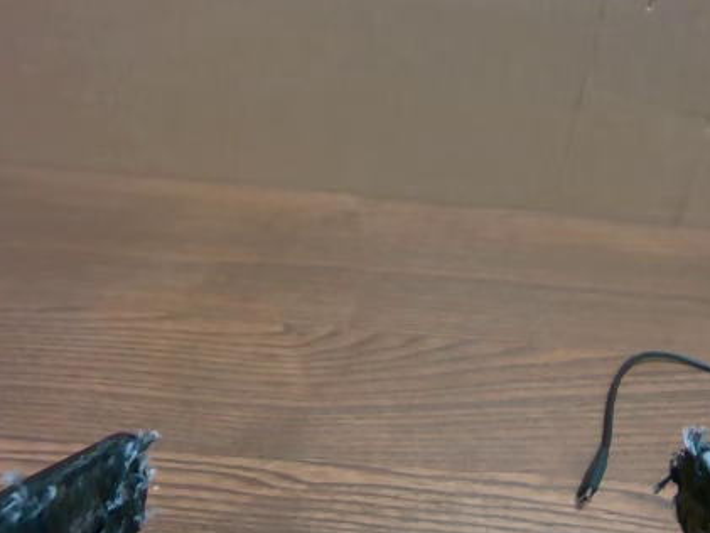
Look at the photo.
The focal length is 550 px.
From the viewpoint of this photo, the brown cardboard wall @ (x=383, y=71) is 56.1 centimetres away.
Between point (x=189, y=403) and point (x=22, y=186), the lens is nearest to point (x=189, y=403).
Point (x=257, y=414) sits 33.1 centimetres from the camera.
